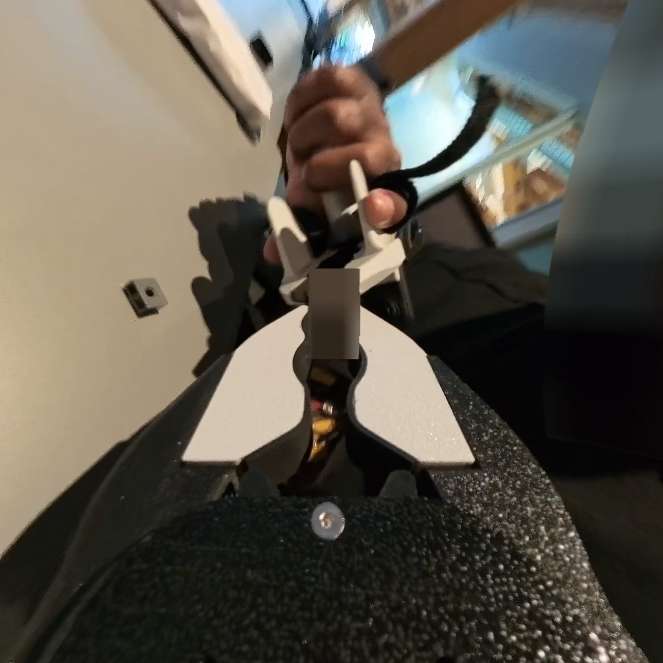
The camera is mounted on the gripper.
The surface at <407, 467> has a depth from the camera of 2.5 inches.
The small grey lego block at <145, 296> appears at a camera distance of 5.7 inches.
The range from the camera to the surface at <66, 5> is 7.0 inches.
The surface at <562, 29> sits 118.5 inches from the camera.
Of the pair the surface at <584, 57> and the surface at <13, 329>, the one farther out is the surface at <584, 57>.
